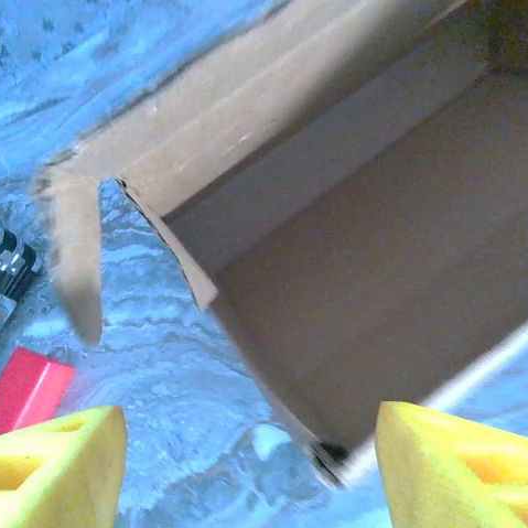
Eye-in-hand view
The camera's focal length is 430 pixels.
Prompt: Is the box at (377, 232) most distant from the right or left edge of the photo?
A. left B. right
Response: A

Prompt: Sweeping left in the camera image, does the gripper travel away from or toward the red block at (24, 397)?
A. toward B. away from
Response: A

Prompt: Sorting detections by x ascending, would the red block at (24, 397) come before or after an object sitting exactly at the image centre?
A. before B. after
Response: A

